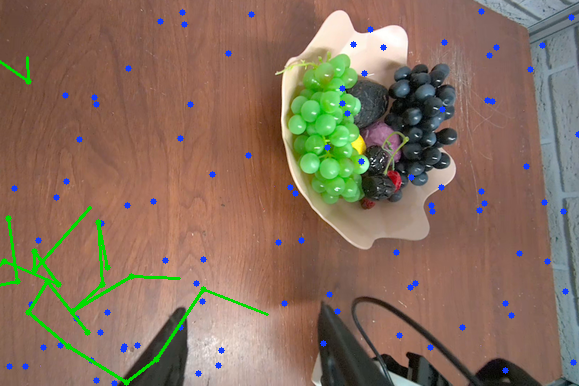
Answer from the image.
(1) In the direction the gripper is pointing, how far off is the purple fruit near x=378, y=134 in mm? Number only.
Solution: 213
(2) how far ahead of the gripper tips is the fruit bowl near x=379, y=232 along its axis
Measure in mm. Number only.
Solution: 158
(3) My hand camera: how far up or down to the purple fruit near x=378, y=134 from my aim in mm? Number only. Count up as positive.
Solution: 4
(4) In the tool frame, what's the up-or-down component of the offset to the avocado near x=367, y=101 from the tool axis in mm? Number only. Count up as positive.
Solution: 39
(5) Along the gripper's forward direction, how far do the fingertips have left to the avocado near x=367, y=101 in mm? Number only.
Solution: 214
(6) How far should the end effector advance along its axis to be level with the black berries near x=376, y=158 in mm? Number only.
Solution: 174
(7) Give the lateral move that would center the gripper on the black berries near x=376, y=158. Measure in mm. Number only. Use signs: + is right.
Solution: 132
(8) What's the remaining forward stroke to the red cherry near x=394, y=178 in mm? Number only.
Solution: 174
